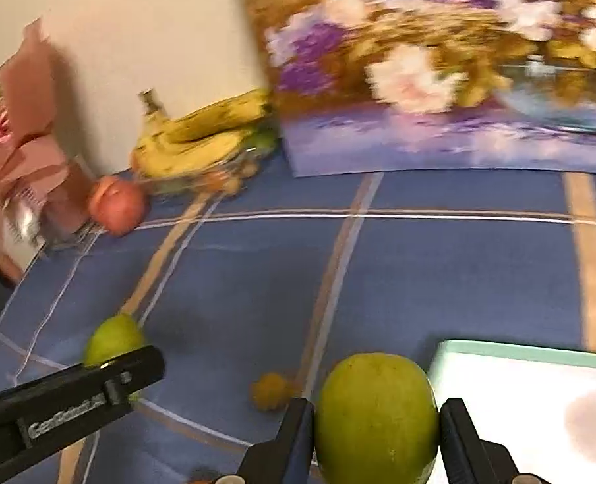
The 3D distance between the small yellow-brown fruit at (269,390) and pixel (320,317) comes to 7 cm.
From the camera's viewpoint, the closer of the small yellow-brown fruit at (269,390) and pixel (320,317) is the small yellow-brown fruit at (269,390).
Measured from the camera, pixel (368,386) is 11 cm away.
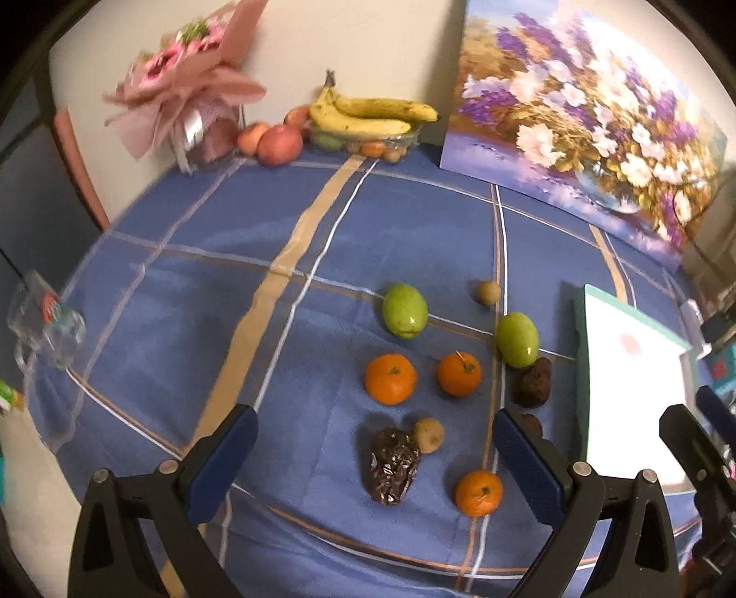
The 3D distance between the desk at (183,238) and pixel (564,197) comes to 60 cm.
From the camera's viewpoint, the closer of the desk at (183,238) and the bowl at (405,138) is the desk.
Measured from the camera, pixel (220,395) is 22 cm away.
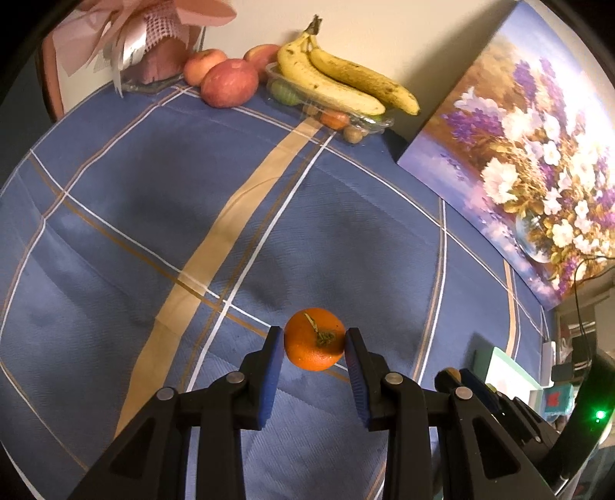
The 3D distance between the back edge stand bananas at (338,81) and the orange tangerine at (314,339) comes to 33 cm.
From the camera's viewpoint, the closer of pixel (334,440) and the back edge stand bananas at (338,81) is pixel (334,440).
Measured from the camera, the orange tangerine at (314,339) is 12 cm away.
